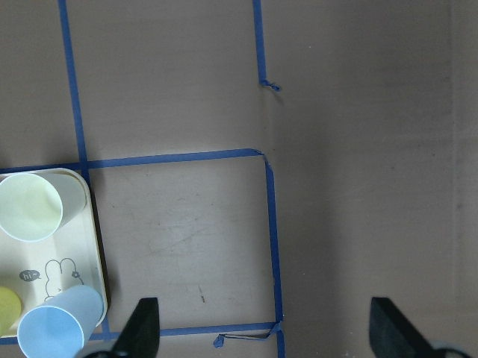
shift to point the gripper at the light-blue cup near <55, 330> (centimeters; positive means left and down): 25.2, 16.6
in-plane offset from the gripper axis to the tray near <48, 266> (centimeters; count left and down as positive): 27.6, 9.5
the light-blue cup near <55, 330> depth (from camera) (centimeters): 44.3
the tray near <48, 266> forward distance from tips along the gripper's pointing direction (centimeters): 29.9
